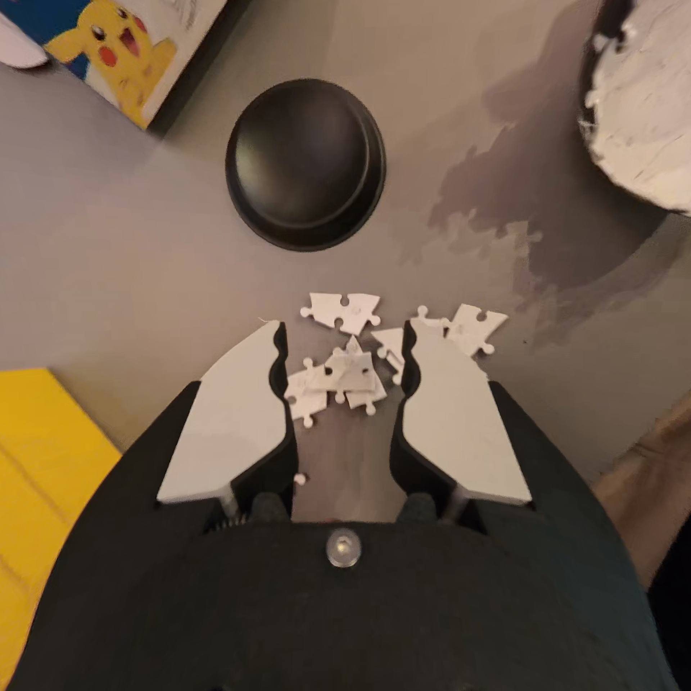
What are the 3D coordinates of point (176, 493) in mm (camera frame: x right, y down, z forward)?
(-35, 31, 60)

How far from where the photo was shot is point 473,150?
0.159m

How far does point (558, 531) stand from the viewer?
0.179 feet

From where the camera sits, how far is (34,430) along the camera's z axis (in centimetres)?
15.6

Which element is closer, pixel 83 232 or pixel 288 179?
pixel 288 179

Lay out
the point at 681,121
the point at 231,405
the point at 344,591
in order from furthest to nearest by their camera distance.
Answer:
the point at 681,121 > the point at 231,405 > the point at 344,591

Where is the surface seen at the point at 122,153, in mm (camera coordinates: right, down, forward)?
(-132, -113, 172)

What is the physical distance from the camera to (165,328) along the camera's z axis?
0.594 feet

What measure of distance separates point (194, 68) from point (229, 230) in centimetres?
9.0

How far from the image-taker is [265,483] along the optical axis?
0.069 metres

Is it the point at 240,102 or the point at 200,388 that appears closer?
the point at 200,388

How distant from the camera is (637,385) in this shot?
0.166 meters

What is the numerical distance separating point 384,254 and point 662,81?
0.156 metres

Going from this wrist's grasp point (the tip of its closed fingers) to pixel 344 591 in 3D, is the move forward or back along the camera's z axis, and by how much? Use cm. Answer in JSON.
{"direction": "back", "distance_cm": 9.9}

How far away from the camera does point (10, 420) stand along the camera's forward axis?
0.150 meters

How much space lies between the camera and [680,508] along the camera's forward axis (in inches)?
6.87

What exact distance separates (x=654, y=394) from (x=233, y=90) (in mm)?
295

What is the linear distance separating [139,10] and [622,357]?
294 mm

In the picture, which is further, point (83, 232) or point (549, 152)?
point (83, 232)

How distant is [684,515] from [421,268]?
216mm

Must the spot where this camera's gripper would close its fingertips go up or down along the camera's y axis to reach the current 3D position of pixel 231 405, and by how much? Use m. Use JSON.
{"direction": "down", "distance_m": 0.027}

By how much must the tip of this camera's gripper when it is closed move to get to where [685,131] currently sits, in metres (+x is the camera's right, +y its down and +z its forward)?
(0.172, -0.098, 0.004)

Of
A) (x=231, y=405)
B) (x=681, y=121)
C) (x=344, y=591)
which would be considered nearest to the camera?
(x=344, y=591)

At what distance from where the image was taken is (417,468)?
0.068m

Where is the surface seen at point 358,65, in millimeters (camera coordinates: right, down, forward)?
(7, -153, 158)

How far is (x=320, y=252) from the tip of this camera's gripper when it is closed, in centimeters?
5.4

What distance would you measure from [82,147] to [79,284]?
0.266 ft
